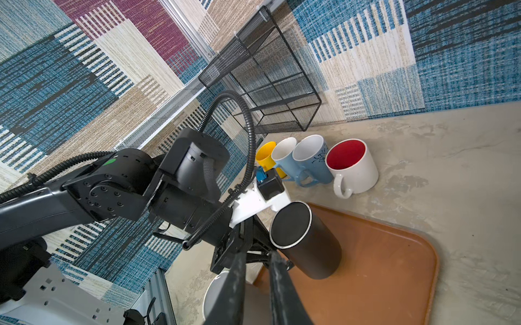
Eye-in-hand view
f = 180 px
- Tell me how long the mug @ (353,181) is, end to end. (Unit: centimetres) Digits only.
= 11.0
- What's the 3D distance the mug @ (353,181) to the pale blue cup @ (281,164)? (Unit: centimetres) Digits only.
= 18.2
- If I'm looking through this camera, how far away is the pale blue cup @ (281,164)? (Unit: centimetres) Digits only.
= 49.4
